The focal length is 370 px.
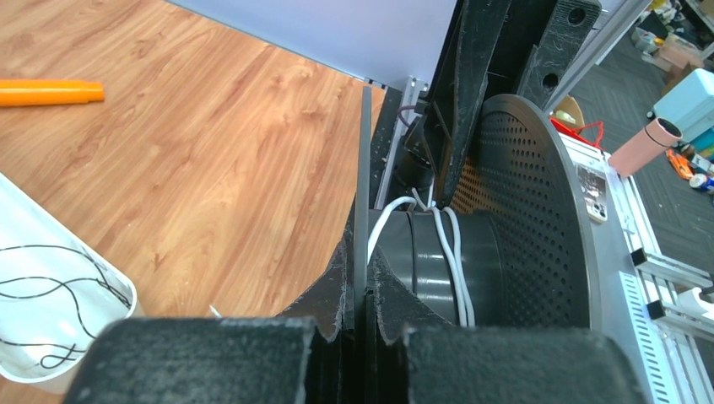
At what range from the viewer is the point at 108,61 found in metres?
0.596

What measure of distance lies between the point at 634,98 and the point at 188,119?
397.2 centimetres

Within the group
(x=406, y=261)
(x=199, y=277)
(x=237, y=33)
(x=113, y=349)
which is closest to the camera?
(x=113, y=349)

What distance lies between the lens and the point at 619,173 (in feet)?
2.816

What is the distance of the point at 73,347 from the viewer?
1.177ft

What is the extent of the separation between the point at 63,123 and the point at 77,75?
0.340ft

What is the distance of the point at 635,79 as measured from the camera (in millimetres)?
3569

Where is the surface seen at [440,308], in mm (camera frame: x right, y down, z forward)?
(35, 44, 150)

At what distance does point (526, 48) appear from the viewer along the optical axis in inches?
7.93

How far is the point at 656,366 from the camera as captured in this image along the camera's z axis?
0.553 metres

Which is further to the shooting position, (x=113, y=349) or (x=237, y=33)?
(x=237, y=33)

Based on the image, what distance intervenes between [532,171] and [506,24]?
0.112 metres

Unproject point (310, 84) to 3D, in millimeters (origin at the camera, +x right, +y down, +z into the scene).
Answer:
(-91, -228, 713)

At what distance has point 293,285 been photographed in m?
0.467

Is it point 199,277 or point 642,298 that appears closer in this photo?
point 199,277

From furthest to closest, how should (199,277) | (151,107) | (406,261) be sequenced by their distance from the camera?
(151,107)
(199,277)
(406,261)

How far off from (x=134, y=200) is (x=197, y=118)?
0.173 m

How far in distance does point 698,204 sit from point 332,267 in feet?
11.505

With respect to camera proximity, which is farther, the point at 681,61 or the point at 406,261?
the point at 681,61

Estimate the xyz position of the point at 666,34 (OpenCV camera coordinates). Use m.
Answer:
(3.818, -2.073, 4.406)

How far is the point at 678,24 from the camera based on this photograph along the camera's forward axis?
448.5 cm

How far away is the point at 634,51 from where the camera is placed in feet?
13.326

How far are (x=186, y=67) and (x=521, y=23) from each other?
0.605m
